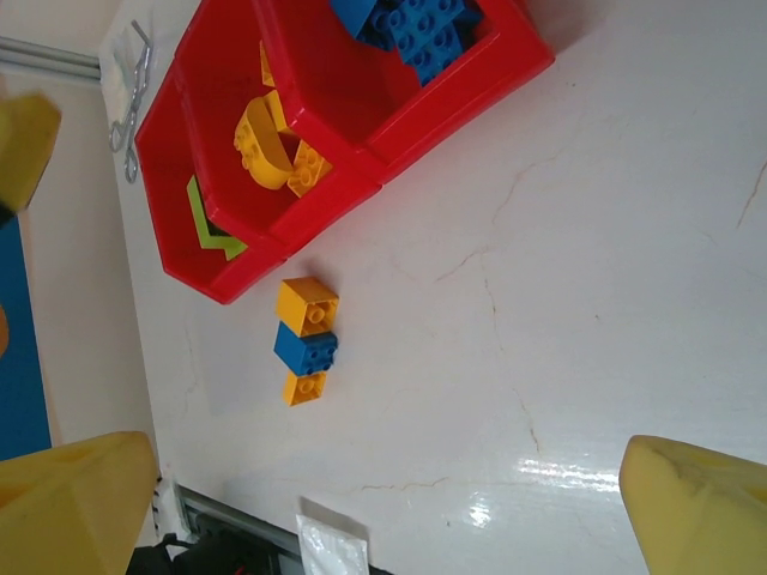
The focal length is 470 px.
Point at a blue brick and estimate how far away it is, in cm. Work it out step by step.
Location: (307, 356)
Edge pixels: (274, 346), (333, 357)
Apparent size = √((333 − 274)² + (357 − 346)²) = 60 px
Physical size ≈ 5.1 cm
Distance = focal length × physical size ÷ apparent size = 470 × 5.1 ÷ 60 = 40.0 cm
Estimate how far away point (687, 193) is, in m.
0.199
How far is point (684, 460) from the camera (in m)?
0.078
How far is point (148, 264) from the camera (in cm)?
69.2
